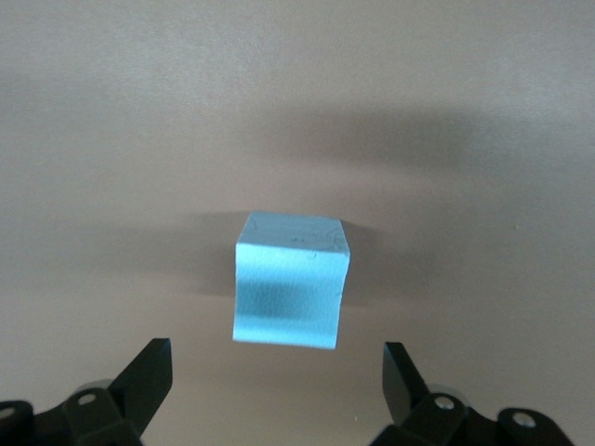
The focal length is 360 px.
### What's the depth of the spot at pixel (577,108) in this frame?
215 mm

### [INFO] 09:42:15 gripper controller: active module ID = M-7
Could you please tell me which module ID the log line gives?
The log line gives the active module ID as M-7.

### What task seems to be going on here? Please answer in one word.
Grasping

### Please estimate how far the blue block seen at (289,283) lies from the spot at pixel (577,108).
202 mm

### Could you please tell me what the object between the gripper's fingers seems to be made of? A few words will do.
Possibly foam or sponge

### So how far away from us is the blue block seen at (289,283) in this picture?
184 mm

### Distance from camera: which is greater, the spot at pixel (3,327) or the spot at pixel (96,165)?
The spot at pixel (3,327)

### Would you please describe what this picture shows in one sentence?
A light blue block sits on a plain greyish-beige surface, with two black gripper fingers reaching in from the bottom corners.

